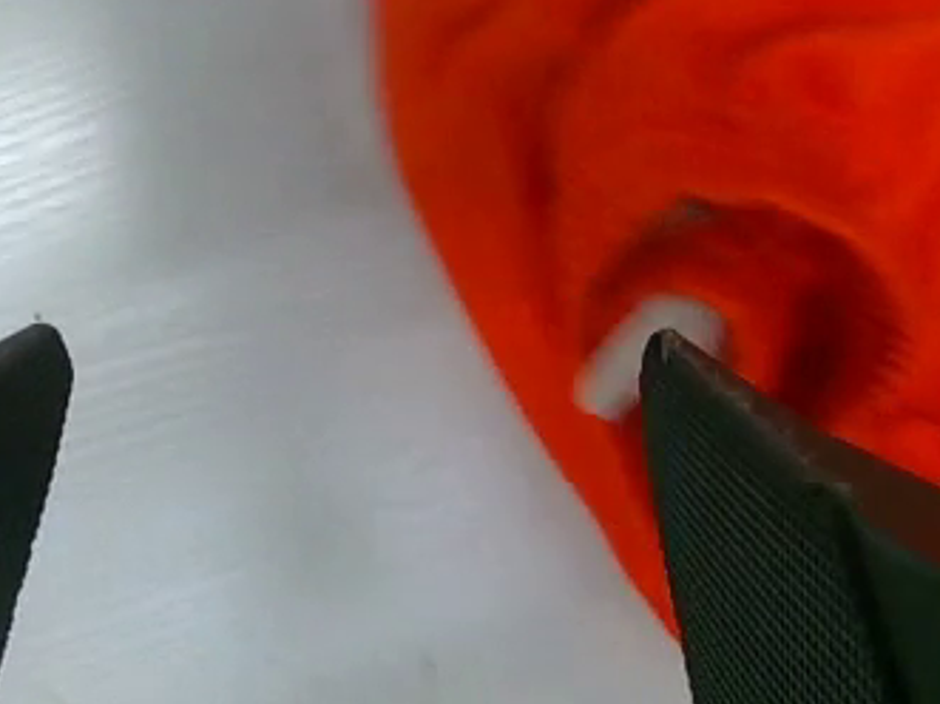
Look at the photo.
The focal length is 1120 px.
**Question:** What forward advance puts the fingertips level with the shorts at (904, 41)?
**Answer:** It's 13.9 centimeters.

**Question:** Operator check: the shorts at (904, 41) left or right of TCP?
**Answer:** The answer is right.

